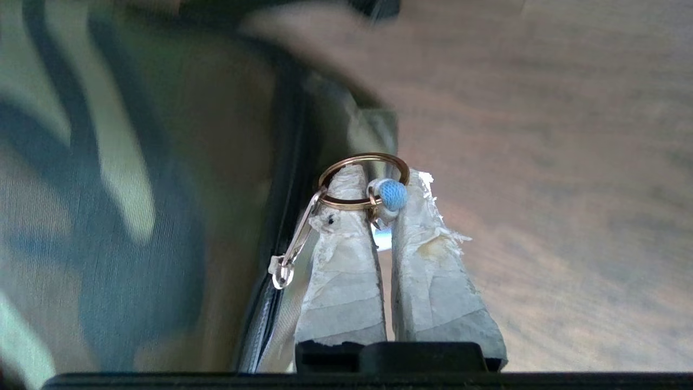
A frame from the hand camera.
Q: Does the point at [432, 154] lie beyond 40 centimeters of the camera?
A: No.
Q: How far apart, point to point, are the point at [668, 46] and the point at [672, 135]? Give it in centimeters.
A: Roughly 5.1 centimeters.
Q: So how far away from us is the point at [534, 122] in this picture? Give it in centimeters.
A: The camera is 22.7 centimeters from the point at [534, 122].
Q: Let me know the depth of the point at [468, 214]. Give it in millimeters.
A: Estimated at 251 millimeters.
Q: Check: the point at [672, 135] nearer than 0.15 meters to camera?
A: No.
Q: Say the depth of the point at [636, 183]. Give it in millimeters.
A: Around 212 millimeters.
